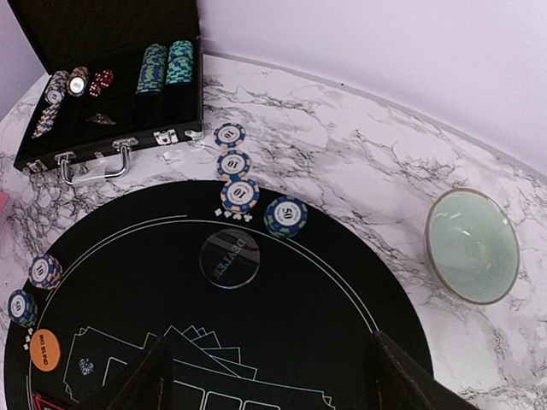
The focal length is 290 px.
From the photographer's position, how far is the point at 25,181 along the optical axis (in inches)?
13.66

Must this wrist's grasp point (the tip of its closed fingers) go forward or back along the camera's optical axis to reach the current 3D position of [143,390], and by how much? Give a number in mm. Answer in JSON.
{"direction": "back", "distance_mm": 27}

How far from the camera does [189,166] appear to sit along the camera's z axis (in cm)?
34.9

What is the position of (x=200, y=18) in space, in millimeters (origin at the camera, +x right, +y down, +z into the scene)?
(-110, -310, 421)

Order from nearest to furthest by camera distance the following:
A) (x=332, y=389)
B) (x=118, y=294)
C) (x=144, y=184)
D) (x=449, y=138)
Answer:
(x=332, y=389), (x=118, y=294), (x=144, y=184), (x=449, y=138)

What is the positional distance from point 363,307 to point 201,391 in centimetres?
17.6

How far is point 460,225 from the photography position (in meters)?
0.265

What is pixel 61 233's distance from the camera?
1.010 feet

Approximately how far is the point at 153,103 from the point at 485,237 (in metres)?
0.442

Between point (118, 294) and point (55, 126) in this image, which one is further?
point (55, 126)

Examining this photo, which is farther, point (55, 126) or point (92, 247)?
point (55, 126)

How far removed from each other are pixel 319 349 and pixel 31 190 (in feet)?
1.426

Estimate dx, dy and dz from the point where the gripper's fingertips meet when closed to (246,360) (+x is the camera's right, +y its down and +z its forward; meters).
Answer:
(-0.019, 0.093, 0.153)

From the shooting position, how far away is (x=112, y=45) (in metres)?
0.407

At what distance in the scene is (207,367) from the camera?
0.796ft

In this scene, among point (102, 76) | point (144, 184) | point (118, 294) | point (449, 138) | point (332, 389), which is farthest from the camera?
point (102, 76)

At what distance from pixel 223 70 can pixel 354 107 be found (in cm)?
21.0

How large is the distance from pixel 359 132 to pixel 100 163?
35.0 centimetres

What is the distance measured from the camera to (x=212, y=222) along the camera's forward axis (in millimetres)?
311

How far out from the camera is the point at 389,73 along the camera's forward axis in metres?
0.379

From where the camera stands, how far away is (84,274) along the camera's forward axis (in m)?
0.283

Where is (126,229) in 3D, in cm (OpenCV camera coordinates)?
(-15.8, 3.0, 30.8)

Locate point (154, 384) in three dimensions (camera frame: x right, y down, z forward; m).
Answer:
(-0.035, 0.057, 0.076)

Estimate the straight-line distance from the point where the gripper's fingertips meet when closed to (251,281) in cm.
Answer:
19.0

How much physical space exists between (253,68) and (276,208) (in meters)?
0.257

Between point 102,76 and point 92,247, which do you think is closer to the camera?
point 92,247

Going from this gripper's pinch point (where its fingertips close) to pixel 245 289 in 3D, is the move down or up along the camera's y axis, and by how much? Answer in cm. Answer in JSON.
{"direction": "down", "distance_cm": 3.1}
